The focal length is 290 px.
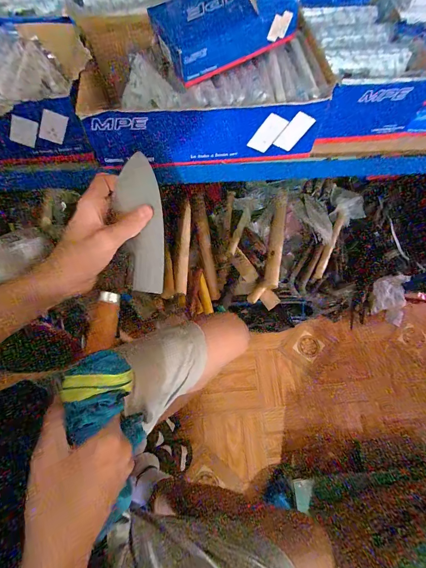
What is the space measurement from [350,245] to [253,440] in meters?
0.703

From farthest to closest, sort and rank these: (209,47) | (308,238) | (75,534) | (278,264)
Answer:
(308,238) → (278,264) → (209,47) → (75,534)

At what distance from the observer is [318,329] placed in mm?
1064

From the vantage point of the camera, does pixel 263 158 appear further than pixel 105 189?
Yes

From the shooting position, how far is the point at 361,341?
3.453 ft

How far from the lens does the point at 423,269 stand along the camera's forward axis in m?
0.854

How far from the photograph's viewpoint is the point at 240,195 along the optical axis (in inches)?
38.03

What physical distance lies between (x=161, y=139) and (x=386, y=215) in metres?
0.830

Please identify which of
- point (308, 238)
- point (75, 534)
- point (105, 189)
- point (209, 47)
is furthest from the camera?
point (308, 238)

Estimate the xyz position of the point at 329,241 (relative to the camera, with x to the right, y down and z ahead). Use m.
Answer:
(0.362, -0.131, 0.884)

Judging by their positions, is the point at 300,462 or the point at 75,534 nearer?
the point at 75,534

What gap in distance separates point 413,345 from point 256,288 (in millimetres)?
719

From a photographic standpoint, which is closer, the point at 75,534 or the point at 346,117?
the point at 75,534

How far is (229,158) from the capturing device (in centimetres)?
39.7

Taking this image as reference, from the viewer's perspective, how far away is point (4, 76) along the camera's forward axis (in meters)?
0.360

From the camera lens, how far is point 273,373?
101.0cm

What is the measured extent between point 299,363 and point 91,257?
889mm

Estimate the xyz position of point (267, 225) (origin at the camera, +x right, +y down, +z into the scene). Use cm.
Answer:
(18.1, -19.1, 94.7)

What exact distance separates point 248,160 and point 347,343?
87.9 centimetres

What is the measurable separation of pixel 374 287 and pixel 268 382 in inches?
18.50

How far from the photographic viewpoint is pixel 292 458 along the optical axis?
86.5 centimetres

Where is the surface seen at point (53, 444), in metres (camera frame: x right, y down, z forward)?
(-0.147, 0.148, 0.260)

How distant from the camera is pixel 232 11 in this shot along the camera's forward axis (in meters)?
0.348
